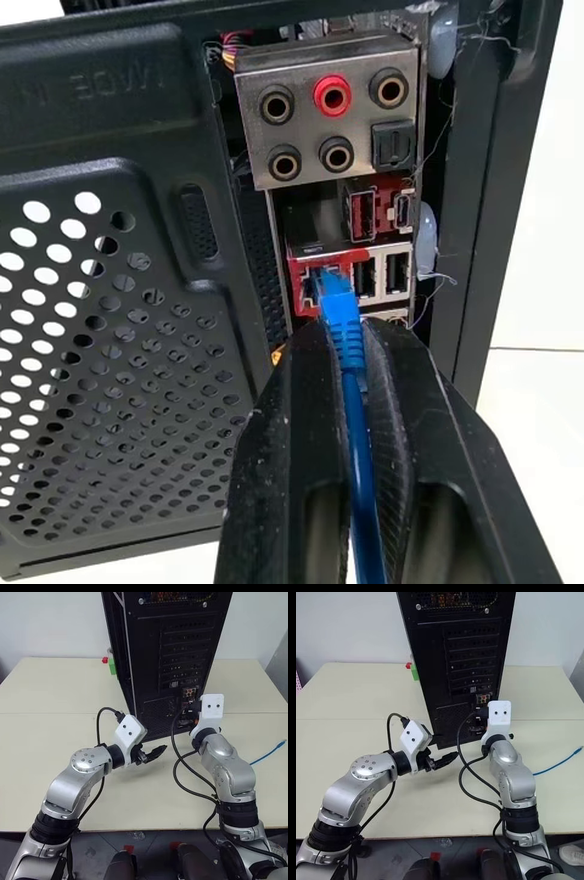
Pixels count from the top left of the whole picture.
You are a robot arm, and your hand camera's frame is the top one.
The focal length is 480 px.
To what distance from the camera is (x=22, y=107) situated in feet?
0.288

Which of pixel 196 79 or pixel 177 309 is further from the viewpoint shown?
pixel 177 309

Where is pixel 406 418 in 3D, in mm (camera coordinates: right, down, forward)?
(15, 17, 64)

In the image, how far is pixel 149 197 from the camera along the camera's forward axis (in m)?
0.103

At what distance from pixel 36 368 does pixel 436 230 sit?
0.111 m

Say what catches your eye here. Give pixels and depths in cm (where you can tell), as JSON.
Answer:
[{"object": "thin bright-blue ethernet cable", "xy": [345, 334]}, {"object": "red-framed port", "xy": [308, 287], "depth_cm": 12.9}]

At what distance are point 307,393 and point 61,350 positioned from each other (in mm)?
83

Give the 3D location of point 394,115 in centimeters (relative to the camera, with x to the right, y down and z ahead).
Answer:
(2.3, -3.9, 10.6)

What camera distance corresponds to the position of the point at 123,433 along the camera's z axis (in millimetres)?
148

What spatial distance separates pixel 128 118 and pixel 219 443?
11.0 centimetres

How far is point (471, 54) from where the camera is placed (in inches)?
3.94

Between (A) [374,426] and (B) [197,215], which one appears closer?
(A) [374,426]

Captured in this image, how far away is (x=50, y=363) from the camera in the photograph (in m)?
0.126

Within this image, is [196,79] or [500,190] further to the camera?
[500,190]

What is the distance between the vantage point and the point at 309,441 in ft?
0.202

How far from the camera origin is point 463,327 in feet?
0.484

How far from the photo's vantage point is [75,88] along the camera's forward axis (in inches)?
3.45

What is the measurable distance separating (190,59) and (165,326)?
0.066m
